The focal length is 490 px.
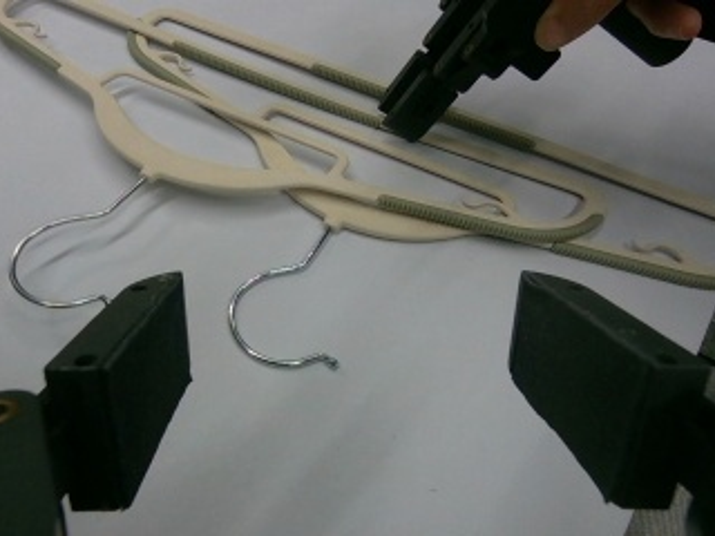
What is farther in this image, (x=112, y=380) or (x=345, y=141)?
(x=345, y=141)

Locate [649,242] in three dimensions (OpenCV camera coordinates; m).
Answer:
(0.155, -0.014, 0.273)

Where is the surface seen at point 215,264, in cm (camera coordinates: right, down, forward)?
(-6.4, -0.2, 21.4)

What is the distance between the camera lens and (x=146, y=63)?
301 mm

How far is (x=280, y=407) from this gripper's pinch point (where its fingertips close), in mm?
82

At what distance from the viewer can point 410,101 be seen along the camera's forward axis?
27.0 centimetres

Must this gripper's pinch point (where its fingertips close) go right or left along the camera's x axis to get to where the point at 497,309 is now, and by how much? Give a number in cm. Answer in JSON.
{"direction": "right", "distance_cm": 6.4}

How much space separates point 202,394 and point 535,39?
0.21m

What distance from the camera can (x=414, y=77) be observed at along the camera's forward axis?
28.3 centimetres

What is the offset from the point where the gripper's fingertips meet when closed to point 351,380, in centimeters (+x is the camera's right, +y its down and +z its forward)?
(-0.2, 3.6, 7.6)

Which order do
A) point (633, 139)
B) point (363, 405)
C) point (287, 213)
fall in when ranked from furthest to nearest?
point (633, 139), point (287, 213), point (363, 405)

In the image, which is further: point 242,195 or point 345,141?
point 345,141

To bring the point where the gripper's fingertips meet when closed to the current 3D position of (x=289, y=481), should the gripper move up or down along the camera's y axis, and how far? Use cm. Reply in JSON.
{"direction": "down", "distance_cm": 6.5}

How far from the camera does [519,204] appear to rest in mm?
276

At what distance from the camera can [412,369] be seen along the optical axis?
0.20m

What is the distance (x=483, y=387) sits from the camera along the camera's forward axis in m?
0.20

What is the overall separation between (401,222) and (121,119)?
0.17 meters

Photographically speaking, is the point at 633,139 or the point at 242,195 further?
the point at 633,139

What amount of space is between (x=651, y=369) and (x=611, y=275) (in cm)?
20.1

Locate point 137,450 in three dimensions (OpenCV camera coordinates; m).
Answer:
(-0.034, 0.028, 0.072)

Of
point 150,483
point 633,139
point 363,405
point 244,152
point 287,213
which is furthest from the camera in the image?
point 633,139

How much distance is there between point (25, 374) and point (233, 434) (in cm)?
8.1

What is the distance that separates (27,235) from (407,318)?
175 mm

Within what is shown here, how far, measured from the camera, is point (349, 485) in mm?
165

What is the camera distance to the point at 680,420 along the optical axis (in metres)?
0.07

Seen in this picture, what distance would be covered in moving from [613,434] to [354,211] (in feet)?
0.59

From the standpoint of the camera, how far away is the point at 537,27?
0.22 metres
